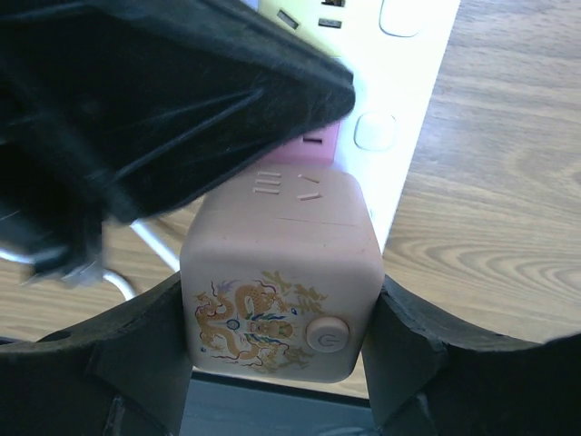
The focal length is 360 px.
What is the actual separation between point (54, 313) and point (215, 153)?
0.266 metres

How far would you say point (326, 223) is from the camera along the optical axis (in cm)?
10.5

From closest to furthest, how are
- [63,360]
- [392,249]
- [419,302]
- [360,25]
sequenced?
[63,360] → [419,302] → [360,25] → [392,249]

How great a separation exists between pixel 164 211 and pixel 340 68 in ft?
0.243

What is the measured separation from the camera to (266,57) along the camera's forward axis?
0.312ft

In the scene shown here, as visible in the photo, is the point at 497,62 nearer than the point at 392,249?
Yes

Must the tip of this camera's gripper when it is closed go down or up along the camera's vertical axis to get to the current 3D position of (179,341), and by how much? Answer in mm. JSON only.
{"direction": "down", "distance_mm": 19}

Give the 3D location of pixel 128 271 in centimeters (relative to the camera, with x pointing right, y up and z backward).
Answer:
(-11.6, -3.6, -25.3)

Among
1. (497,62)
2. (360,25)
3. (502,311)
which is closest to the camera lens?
(360,25)

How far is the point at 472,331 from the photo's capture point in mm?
74

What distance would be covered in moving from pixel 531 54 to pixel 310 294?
0.152 meters

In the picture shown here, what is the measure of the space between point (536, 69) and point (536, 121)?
0.026m

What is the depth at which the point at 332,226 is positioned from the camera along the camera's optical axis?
104 millimetres

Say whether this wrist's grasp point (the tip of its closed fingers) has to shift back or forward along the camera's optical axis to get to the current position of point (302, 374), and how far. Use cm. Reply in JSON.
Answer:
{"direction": "back", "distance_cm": 3.1}

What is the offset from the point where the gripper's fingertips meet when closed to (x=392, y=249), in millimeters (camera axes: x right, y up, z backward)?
(70, 1, -82)

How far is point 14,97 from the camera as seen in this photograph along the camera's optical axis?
6.5 cm

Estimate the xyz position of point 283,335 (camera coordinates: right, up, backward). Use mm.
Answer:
(-3, -35, -109)

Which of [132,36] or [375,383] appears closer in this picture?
[132,36]

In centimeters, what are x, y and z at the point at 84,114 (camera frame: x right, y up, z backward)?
(-4.5, 2.3, -7.8)

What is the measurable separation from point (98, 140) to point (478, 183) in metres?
0.189

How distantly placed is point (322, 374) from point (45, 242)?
0.090 metres

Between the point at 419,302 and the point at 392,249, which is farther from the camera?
the point at 392,249

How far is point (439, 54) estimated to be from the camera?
0.128 metres

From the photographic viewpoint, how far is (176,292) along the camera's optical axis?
4.34 inches

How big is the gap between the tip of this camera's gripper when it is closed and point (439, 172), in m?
0.109

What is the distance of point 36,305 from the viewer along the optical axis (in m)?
0.283

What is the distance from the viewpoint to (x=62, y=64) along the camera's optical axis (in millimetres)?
69
